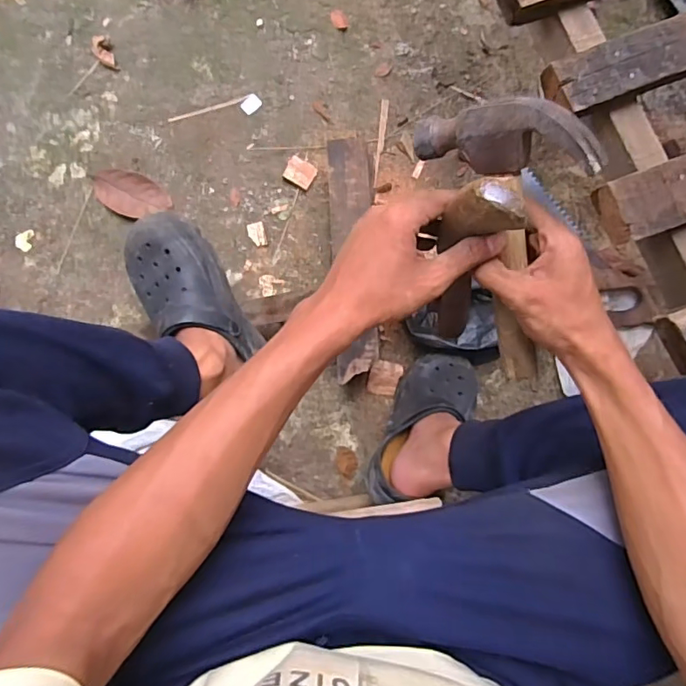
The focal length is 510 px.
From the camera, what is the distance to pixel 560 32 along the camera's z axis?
542 mm

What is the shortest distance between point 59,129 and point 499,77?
0.74m

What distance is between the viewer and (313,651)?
0.35 metres

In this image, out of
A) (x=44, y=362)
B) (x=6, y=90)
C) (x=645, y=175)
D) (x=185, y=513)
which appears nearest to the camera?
(x=185, y=513)

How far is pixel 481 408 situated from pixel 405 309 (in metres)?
0.52

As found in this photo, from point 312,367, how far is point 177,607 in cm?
20.5

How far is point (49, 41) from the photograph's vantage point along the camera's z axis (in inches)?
31.45

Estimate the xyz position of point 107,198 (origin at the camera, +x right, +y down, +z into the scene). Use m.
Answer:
(-0.390, -0.242, 0.814)

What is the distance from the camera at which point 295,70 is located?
818mm

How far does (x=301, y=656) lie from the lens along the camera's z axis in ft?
1.11

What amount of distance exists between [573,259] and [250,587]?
12.97 inches

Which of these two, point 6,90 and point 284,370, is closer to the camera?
point 284,370

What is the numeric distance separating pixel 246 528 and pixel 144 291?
37.2 centimetres

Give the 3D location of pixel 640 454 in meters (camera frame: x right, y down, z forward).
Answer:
(0.201, 0.073, 0.360)

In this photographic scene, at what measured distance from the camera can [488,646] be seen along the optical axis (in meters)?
0.41

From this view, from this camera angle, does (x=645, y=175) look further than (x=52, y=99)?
No

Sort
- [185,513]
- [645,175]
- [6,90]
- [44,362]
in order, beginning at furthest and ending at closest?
[6,90] > [645,175] > [44,362] > [185,513]

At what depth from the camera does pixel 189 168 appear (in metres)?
0.82

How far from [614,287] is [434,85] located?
44.7 cm

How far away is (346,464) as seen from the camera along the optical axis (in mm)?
825

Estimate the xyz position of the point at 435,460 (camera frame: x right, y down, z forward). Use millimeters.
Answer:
(114, 142, 658)

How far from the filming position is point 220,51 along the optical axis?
812mm

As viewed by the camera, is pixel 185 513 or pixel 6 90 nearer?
pixel 185 513
